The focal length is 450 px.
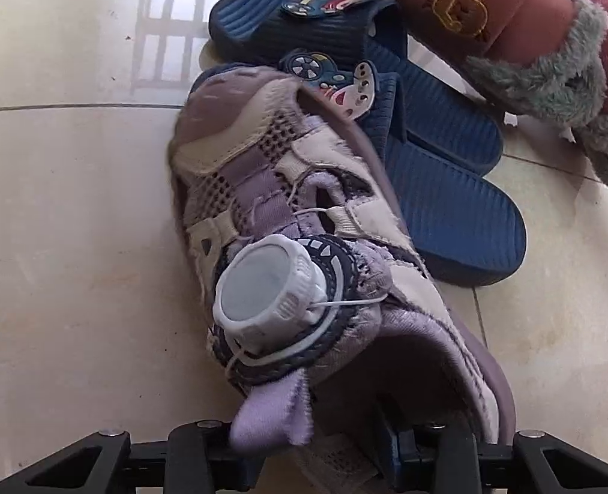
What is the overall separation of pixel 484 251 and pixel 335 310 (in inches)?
5.89

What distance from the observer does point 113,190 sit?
0.198 metres

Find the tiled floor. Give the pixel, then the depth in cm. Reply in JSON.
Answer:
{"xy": [62, 211], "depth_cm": 18.6}

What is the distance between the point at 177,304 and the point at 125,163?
76 millimetres

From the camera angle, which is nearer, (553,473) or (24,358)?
(553,473)

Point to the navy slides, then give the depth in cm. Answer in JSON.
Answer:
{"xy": [433, 188], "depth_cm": 22.1}

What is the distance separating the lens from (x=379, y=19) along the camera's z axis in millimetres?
258

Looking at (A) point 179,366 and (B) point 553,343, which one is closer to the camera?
(A) point 179,366

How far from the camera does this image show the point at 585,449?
8.76 inches

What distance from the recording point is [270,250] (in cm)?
10.6

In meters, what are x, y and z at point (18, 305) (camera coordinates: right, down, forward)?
(-0.121, 0.021, 0.163)

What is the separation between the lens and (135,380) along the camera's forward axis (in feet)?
0.548

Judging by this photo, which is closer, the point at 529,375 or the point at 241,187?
the point at 241,187

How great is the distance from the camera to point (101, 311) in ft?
0.570

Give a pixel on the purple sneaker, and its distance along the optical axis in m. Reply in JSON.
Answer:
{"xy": [308, 260], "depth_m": 0.102}

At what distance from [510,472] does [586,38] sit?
0.836 ft

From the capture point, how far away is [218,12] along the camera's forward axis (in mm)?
246

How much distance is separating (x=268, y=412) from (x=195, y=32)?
0.809 ft

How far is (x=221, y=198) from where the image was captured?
145mm

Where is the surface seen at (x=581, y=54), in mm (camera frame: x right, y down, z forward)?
(164, -122, 218)
